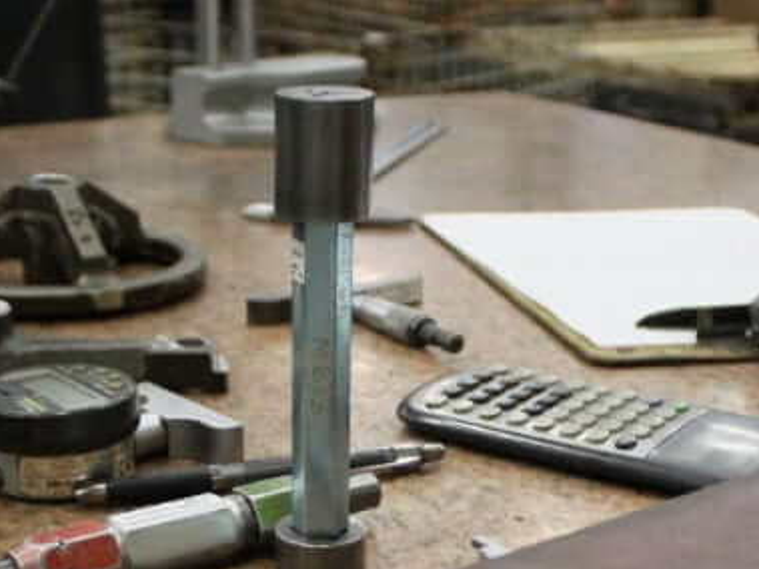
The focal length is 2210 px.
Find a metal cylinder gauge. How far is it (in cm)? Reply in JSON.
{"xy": [319, 327], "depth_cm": 68.8}
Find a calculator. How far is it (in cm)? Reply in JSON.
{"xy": [595, 427], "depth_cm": 83.3}
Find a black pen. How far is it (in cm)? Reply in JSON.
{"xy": [231, 477], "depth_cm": 78.9}
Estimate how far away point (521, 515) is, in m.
0.79
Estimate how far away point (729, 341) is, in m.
0.97
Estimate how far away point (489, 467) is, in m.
0.84
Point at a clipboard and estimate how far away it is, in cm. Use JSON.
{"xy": [681, 281], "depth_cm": 106.4}
